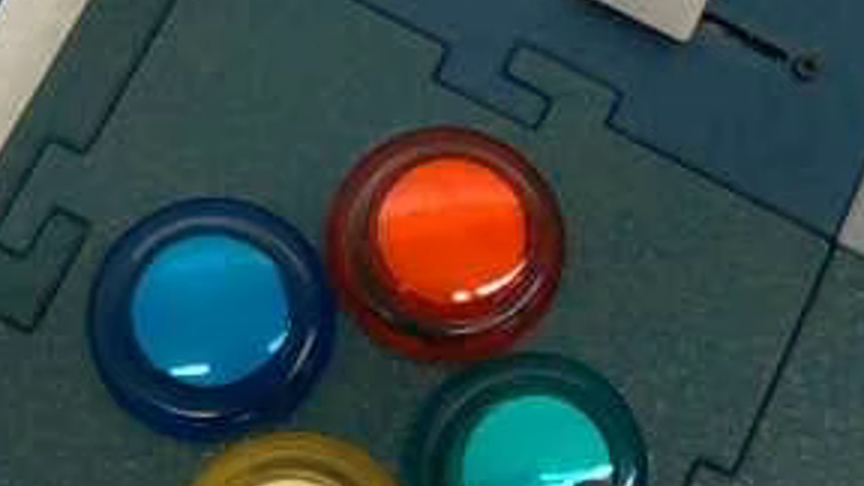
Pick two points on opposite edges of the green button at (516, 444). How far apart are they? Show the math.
Real span ~ 3.1 cm
Edge pixels: (407, 485), (626, 403)
Span in pixels = sqrt((626 - 407)**2 + (485 - 403)**2) = 234 px
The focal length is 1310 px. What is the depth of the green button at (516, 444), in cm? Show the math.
Distance from the camera = focal length * real span / span in pixels = 1310 * 3.1 / 234 = 17.4 cm
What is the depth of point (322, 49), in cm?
18.1
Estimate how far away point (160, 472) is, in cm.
17.0
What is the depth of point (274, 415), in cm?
17.2
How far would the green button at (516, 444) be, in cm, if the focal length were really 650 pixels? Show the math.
Distance from the camera = focal length * real span / span in pixels = 650 * 3.1 / 234 = 8.6 cm
